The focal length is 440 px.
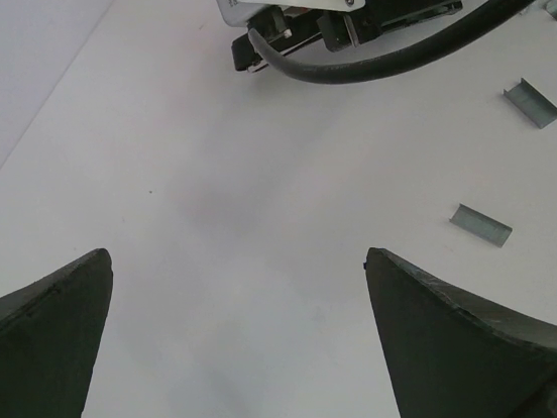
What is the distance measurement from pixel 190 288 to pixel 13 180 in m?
0.334

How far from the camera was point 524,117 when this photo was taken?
294 millimetres

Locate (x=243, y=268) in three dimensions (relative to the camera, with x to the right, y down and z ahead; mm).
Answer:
(-29, 48, 353)

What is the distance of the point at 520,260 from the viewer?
271 millimetres

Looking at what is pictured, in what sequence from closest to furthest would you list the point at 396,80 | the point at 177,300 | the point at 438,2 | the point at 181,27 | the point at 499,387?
the point at 499,387, the point at 438,2, the point at 396,80, the point at 177,300, the point at 181,27

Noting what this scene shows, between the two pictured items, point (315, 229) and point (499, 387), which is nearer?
point (499, 387)

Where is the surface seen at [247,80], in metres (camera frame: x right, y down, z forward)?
(-0.030, -0.121, 0.410)

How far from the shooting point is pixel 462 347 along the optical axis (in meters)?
0.088

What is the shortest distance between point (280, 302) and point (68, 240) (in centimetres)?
26.6

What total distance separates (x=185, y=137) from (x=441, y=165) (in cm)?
23.8

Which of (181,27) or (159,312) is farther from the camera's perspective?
(181,27)

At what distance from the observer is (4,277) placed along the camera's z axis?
0.490 m

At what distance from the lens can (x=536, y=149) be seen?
0.935 feet

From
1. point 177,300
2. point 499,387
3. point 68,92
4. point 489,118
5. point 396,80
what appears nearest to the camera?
point 499,387

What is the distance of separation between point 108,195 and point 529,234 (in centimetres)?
37.8

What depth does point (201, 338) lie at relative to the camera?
0.352 metres

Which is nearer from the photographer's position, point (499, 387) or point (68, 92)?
point (499, 387)

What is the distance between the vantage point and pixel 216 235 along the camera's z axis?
375 mm

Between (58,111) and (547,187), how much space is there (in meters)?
0.530

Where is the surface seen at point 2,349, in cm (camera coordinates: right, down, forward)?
(-5.2, 2.6, 7.7)

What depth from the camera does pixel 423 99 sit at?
0.328 m

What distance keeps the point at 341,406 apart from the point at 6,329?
255 mm

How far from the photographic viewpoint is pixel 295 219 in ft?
1.133
